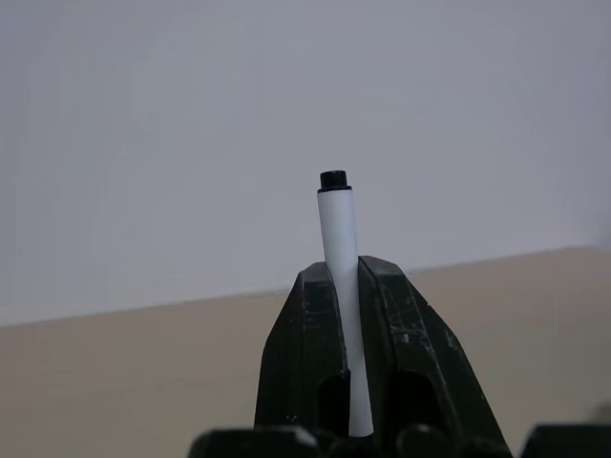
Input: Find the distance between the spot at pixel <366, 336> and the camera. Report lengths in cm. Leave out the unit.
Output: 8
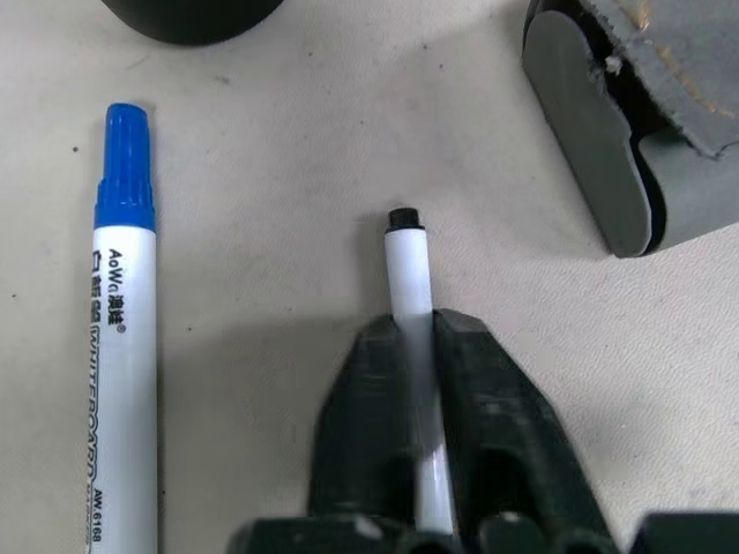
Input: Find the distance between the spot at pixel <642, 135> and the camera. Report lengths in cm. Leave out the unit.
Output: 8
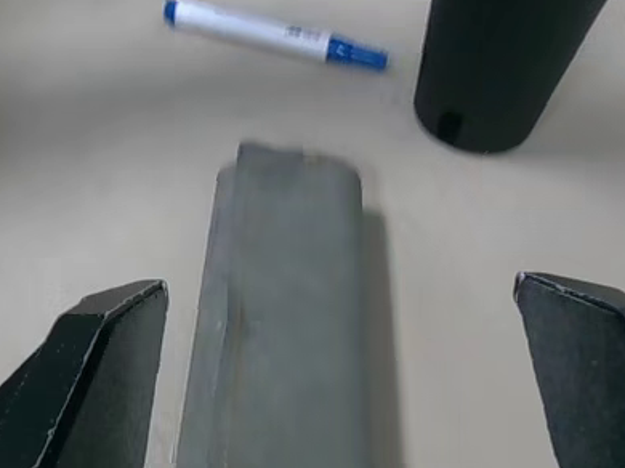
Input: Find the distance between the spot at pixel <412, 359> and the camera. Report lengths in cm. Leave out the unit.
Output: 23
